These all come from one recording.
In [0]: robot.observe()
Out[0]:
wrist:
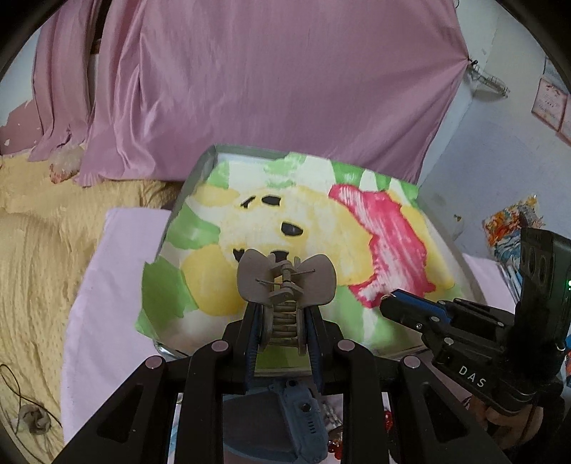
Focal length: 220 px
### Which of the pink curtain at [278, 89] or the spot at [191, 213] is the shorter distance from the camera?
The spot at [191, 213], by the look of it.

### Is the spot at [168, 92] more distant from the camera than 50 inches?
no

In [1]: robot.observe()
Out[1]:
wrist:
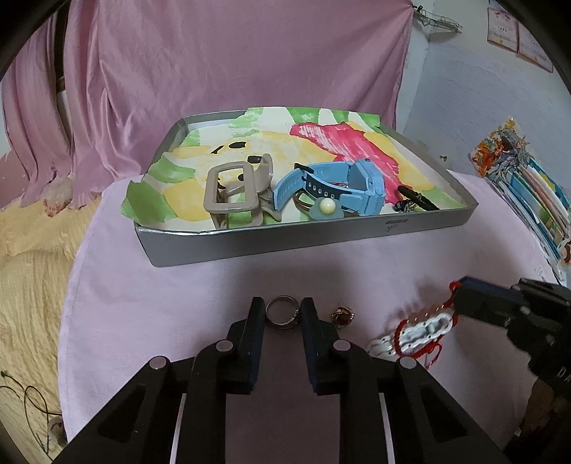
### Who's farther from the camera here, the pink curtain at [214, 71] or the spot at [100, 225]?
That's the pink curtain at [214, 71].

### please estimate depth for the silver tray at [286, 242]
Its depth is about 5.7 inches.

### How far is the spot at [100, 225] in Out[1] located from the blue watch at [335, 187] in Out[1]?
I'd say 8.6 inches.

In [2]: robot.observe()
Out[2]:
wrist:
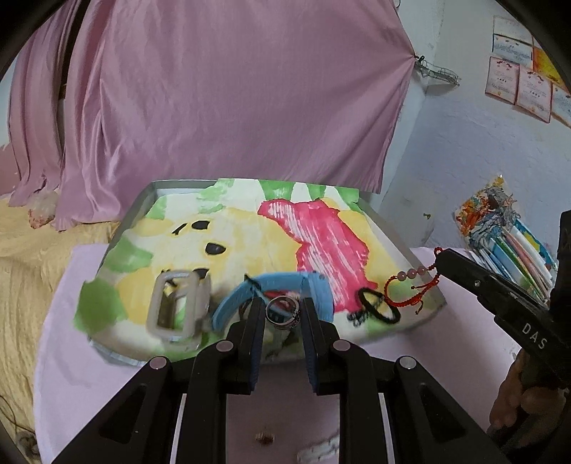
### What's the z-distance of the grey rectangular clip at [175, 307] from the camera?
I'd estimate 6.5 inches.

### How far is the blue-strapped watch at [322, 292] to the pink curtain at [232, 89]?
They're about 33.1 inches apart.

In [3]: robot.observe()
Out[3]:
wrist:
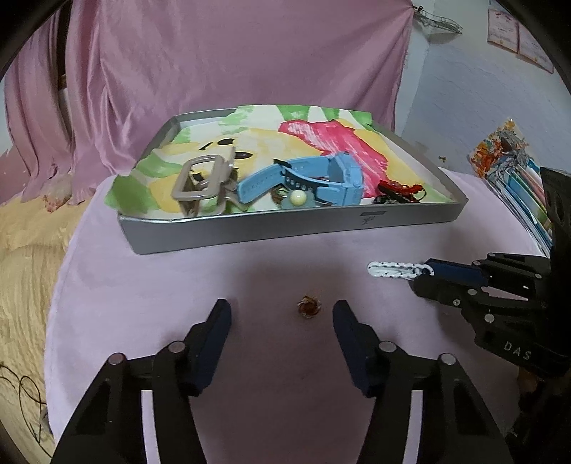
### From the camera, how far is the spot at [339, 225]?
It's roughly 6.4 inches from the lens.

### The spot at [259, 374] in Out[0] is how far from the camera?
Its depth is about 3.9 inches.

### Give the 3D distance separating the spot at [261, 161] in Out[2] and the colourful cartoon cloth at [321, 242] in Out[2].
About 28.0 inches apart.

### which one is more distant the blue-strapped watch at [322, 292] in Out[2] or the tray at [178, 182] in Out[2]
The farther one is the tray.

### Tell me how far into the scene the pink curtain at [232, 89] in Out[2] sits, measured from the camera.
It's roughly 26.1 inches from the lens.

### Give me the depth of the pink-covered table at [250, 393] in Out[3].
3.7 inches from the camera.

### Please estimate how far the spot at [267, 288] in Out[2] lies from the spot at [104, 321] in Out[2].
They're about 5.5 inches apart.

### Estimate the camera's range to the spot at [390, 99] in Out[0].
Its depth is about 27.7 inches.

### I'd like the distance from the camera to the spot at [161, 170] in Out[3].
I'd estimate 7.6 inches.

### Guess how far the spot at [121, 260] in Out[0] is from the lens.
Roughly 5.8 inches from the viewpoint.

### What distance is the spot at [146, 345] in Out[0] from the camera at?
Close to 4.6 inches.

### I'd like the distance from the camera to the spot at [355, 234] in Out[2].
It's roughly 12.8 inches from the lens.

